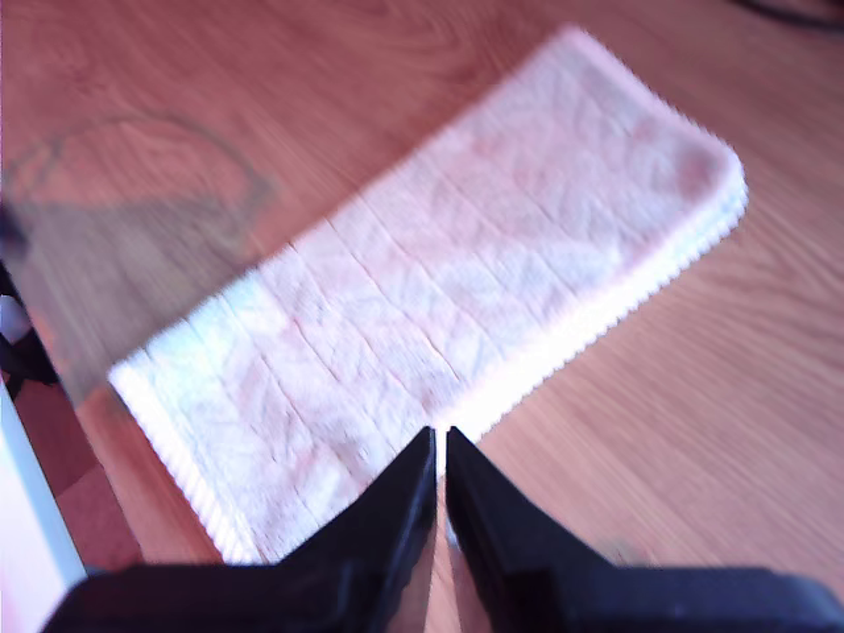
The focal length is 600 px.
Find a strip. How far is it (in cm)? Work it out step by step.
Pixel: (435, 302)
Edge pixels: (183, 486), (679, 116)
Size in the image = √((679 - 183)² + (486 - 116)²) = 619 px
Physical size ≈ 27.9 cm
Distance = focal length · physical size / size in the image = 600 · 27.9 / 619 = 27.0 cm
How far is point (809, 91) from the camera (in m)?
0.301
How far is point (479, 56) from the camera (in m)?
0.357
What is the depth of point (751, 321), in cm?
25.2
